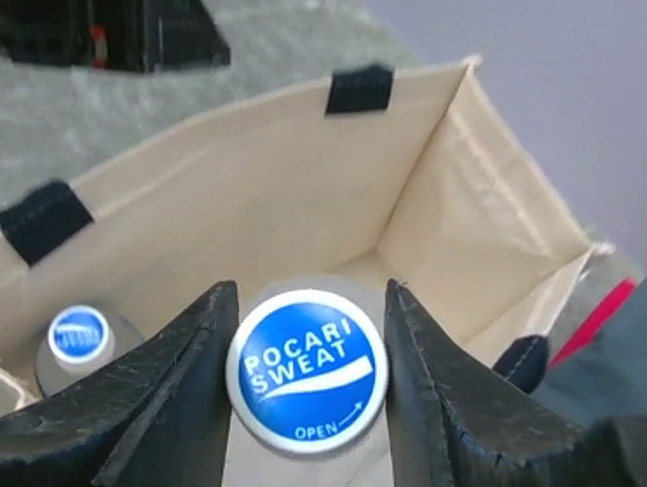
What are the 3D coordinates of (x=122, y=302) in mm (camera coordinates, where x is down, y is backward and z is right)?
(37, -438, -127)

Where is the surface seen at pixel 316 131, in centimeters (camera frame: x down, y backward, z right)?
(-6.7, -41.2, -0.4)

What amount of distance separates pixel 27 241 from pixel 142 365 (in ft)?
0.830

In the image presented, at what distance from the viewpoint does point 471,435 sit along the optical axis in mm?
69

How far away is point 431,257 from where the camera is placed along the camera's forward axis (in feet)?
1.660

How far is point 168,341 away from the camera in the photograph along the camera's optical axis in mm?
108

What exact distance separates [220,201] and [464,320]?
0.208m

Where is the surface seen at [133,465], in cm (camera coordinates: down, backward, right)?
(2.4, -7.5, -2.0)

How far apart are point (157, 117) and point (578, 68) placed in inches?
15.42

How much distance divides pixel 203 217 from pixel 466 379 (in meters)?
0.345

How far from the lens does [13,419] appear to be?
0.077 metres

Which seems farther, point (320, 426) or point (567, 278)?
point (567, 278)

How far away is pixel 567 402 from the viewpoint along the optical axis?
55.4 cm

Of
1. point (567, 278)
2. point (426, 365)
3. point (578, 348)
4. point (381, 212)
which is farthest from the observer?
point (578, 348)

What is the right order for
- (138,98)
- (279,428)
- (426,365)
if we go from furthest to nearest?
(138,98)
(279,428)
(426,365)

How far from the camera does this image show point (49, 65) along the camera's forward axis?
34.3 centimetres

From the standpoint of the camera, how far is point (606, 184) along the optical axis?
0.650 metres

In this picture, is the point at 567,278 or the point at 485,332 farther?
the point at 485,332

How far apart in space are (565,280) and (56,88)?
50.8 cm

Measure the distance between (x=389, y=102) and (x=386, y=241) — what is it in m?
0.201

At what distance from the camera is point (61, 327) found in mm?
351

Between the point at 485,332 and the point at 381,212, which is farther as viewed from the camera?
the point at 381,212

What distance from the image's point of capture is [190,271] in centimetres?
47.3
